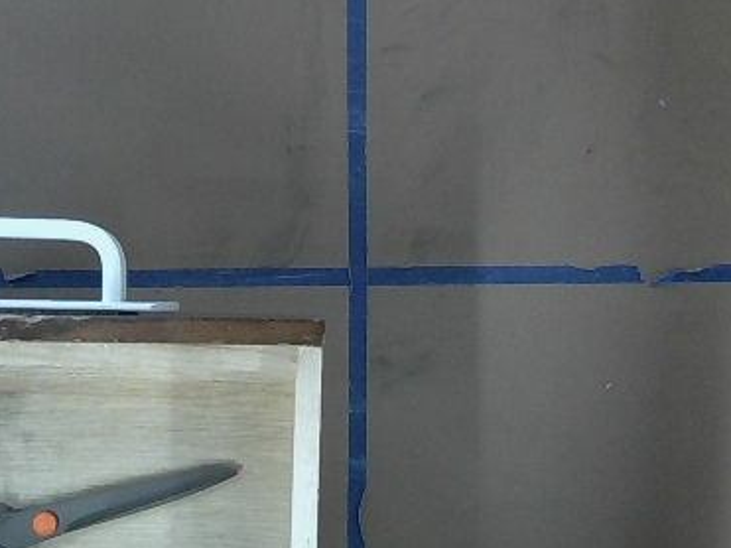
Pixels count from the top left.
lens-to-spot at pixel <79, 133> distance (inches) = 18.7
camera range to the spot at pixel <570, 405> (inches) = 20.0
the spot at pixel <184, 361>/the spot at pixel <519, 259> closer to camera = spot at pixel <184, 361>
the spot at pixel <310, 164> depth (inches) = 19.1
camera-to-spot at pixel <398, 468> distance (inches) = 19.9
the spot at pixel <655, 274> distance from viewpoint (inches) = 19.9
